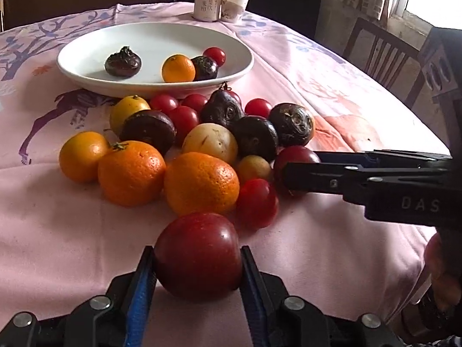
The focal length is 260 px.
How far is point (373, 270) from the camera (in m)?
0.14
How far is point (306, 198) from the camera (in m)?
0.19
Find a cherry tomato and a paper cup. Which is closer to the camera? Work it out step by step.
Cherry tomato: pixel (258, 199), depth: about 16.1 cm
Paper cup: pixel (234, 1), depth: about 51.5 cm
Depths: 16.1 < 51.5
Answer: cherry tomato
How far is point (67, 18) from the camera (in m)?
0.53
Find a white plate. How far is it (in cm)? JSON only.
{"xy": [82, 59], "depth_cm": 30.6}
